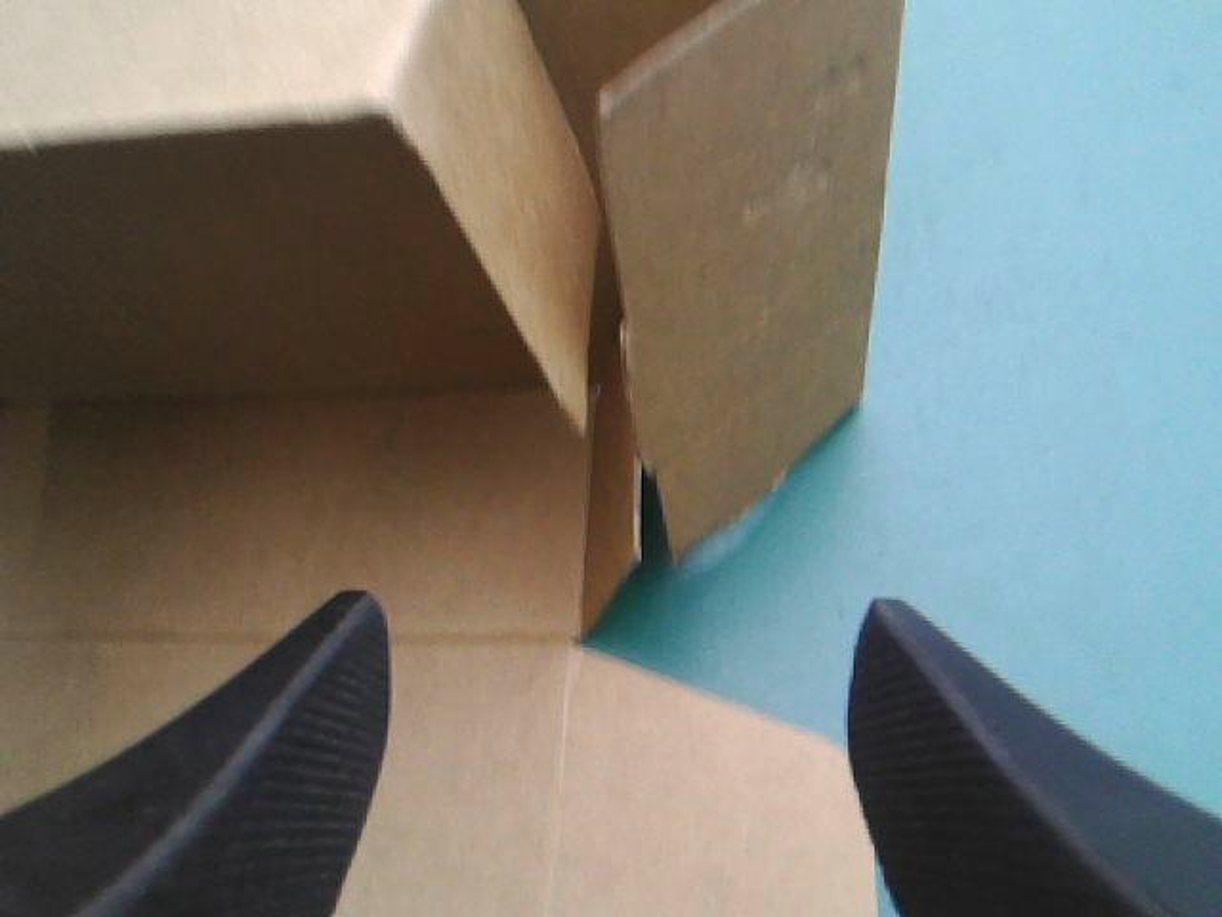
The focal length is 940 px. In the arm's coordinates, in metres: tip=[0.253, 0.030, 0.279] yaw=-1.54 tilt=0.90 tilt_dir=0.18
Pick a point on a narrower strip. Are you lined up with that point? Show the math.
Narrower strip: at (745, 268)
Spot straight below the gripper: (725, 841)
Offset right in the image ~ 0.020 m
Offset up in the image ~ 0.123 m
Image right, in the arm's axes = (cos(yaw), sin(yaw)) = (cos(-1.54), sin(-1.54)) = (0.031, -1.000)
Image up, in the arm's axes = (-sin(yaw), cos(yaw)) = (1.000, 0.031)
Move = offset right * image right + offset up * image up = 0.020 * (0.031, -1.000) + 0.123 * (1.000, 0.031) = (0.124, -0.016) m
Target = tip + move = (0.253, 0.030) + (0.124, -0.016) = (0.377, 0.014) m
Length of the move = sqrt(0.124**2 + (-0.016)**2) = 0.125 m
Lined up (within 0.02 m)? 0.125 >= 0.02, so no
